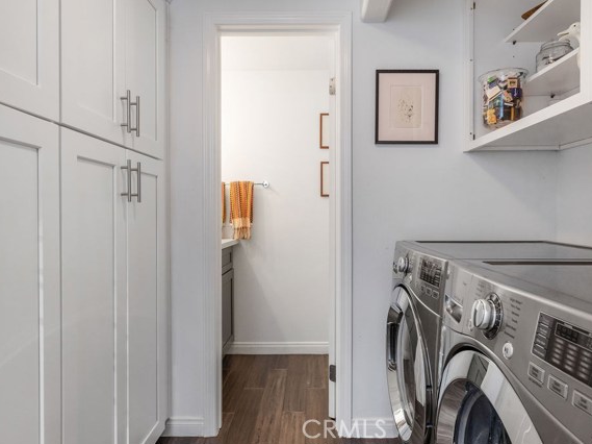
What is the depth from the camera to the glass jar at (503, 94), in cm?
152.1
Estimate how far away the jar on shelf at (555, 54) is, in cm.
146.3
